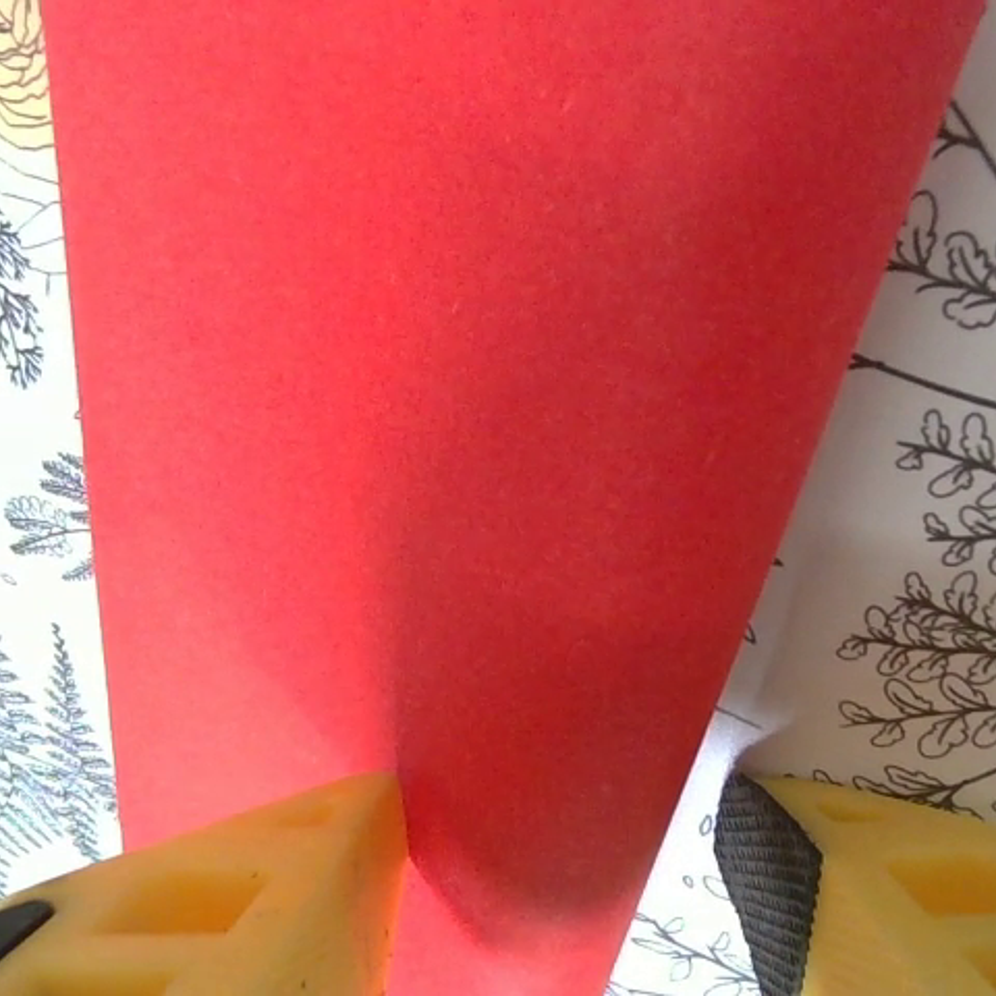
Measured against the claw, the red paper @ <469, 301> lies left.
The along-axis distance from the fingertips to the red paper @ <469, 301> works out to 0.6 cm.
